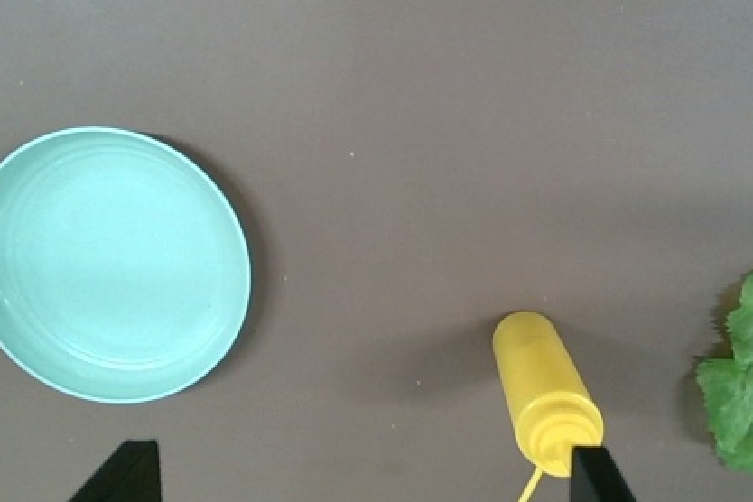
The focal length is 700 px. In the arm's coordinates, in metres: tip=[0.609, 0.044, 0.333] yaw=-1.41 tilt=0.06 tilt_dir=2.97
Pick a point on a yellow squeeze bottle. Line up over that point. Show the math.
Yellow squeeze bottle: pixel (555, 419)
Where the gripper would land: (406, 209)
Gap right in the image ≈ 0.080 m
Gap up in the image ≈ -0.089 m
Image right, in the arm's axes = (cos(yaw), sin(yaw)) = (cos(-1.41), sin(-1.41)) = (0.160, -0.987)
Image up, in the arm's axes = (-sin(yaw), cos(yaw)) = (0.987, 0.160)
Move = gap right × image right + gap up × image up = 0.080 × (0.160, -0.987) + (-0.089) × (0.987, 0.160) = (-0.075, -0.093) m
Goal = tip + move = (0.609, 0.044) + (-0.075, -0.093) = (0.534, -0.049) m
Length of the move = √((-0.075)² + (-0.093)²) = 0.119 m
Lined up before moving (within 0.02 m)? 0.119 ≥ 0.02, so no
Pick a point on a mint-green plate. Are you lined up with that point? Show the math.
Mint-green plate: pixel (107, 253)
Where the gripper would land: (406, 209)
Gap right in the image ≈ -0.214 m
Gap up in the image ≈ -0.029 m
Image right, in the arm's axes = (cos(yaw), sin(yaw)) = (cos(-1.41), sin(-1.41)) = (0.160, -0.987)
Image up, in the arm's axes = (-sin(yaw), cos(yaw)) = (0.987, 0.160)
Move = gap right × image right + gap up × image up = -0.214 × (0.160, -0.987) + (-0.029) × (0.987, 0.160) = (-0.063, 0.207) m
Goal = tip + move = (0.609, 0.044) + (-0.063, 0.207) = (0.546, 0.251) m
Length of the move = √((-0.063)² + 0.207²) = 0.216 m
Lined up (within 0.02 m)? 0.216 ≥ 0.02, so no
